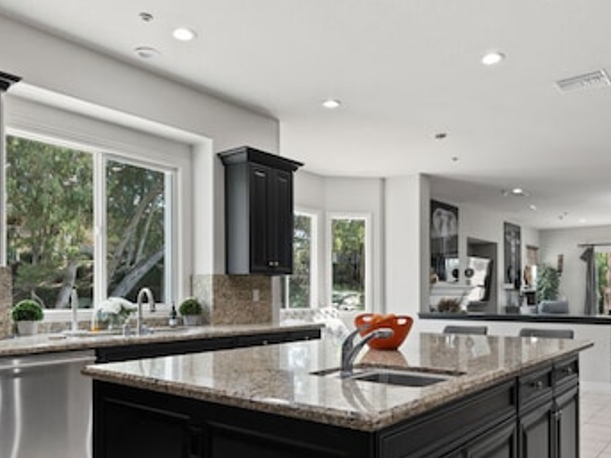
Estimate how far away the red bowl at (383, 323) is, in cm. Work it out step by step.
Endpoints: (353, 322), (413, 323)
Actual size ≈ 29.6 cm
Size in pixels = √((413 − 353)² + (323 − 322)²) = 60 px
Focal length ≈ 550 px
Distance = focal length × actual size ÷ size in pixels = 550 × 29.6 ÷ 60 = 271.3 cm
